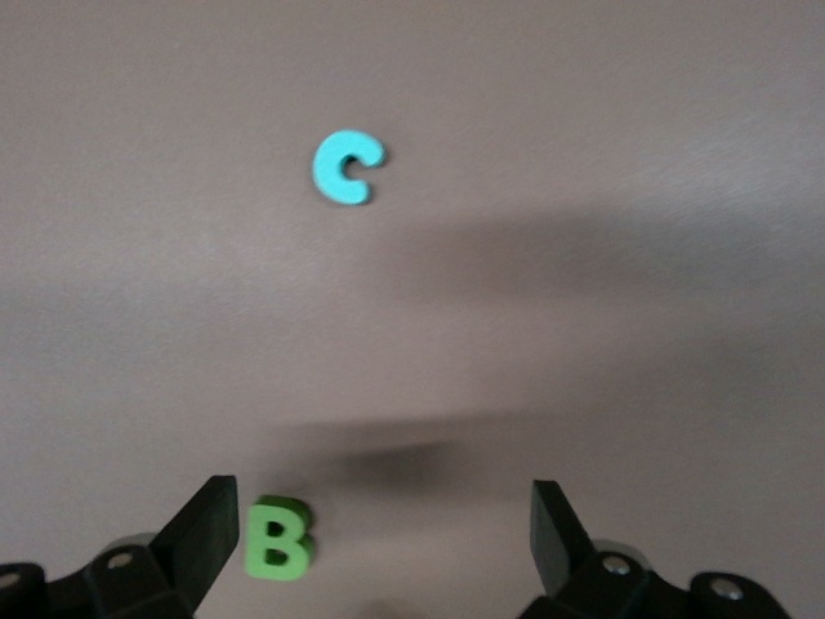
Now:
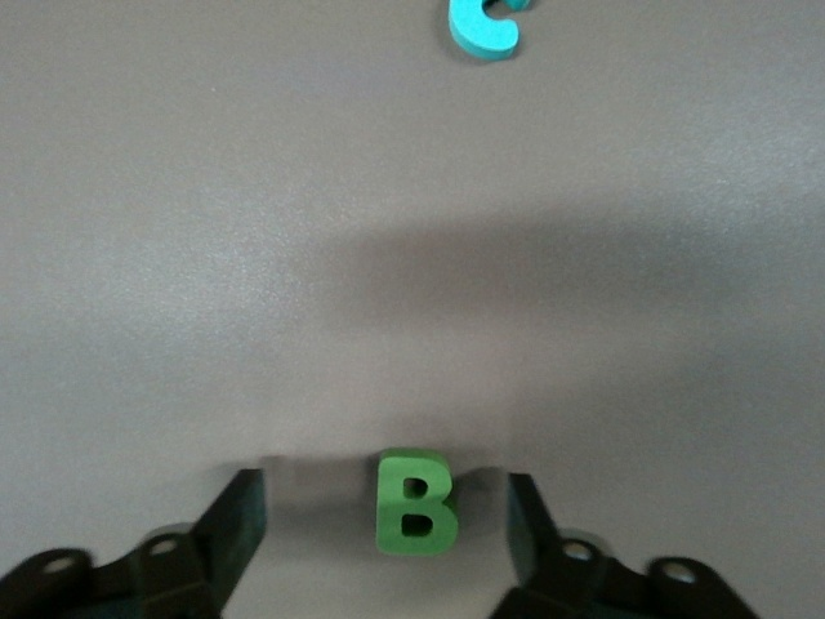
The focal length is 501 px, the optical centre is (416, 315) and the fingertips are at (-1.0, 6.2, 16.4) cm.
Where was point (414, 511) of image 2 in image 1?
[274, 546]
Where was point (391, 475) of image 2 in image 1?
[257, 518]
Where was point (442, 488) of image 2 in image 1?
[296, 531]
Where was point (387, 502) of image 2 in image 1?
[254, 539]
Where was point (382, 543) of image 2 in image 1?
[251, 569]
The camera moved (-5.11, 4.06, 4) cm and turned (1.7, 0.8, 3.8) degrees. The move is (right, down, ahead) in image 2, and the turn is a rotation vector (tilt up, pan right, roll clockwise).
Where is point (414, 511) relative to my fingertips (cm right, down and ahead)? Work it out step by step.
Same point in image 1: (274, 546)
Lens distortion: small
With the camera's turn undone = (274, 546) rotated by (-1.7, -0.8, -3.8) degrees = (281, 575)
Shift in x = 281 - 414 = -133 px
Pixels from centre = 281 - 416 = -135 px
Depth = (focal length * move right - pixels from centre * move ahead) / shift = (501 * (-5.11) - (-135) * 4) / (-133) = (-2560.11 - (-540)) / (-133) = -2020.11 / (-133) = 15.2 cm
Right of the camera = (x - centre x) * depth / focal length = (414 - 416) * 15.2 / 501 = -0.1 cm
Down from the camera = (y - centre y) * depth / focal length = (511 - 315) * 15.2 / 501 = 5.9 cm
Offset = (right, down, depth) - fingertips = (-0.1, 5.9, 15.2) - (-1.0, 6.2, 16.4) = (0.9, -0.3, -1.2) cm
Would closing now pinch that exact spot? yes
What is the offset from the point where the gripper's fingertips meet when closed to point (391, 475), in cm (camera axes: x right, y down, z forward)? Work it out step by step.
Same point in image 1: (257, 518)
Lens distortion: small
With the camera's turn undone = (257, 518) rotated by (-1.7, -0.8, -3.8) degrees = (262, 547)
Shift in x = 262 - 391 = -129 px
Pixels from centre = 262 - 416 = -154 px
Depth = (focal length * move right - pixels from centre * move ahead) / shift = (501 * (-5.11) - (-154) * 4) / (-129) = (-2560.11 - (-616)) / (-129) = -1944.11 / (-129) = 15.1 cm
Right of the camera = (x - centre x) * depth / focal length = (391 - 416) * 15.1 / 501 = -0.8 cm
Down from the camera = (y - centre y) * depth / focal length = (475 - 315) * 15.1 / 501 = 4.8 cm
Offset = (right, down, depth) - fingertips = (-0.8, 4.8, 15.1) - (-1.0, 6.2, 16.4) = (0.2, -1.4, -1.3) cm
Would closing now pinch that exact spot? maybe
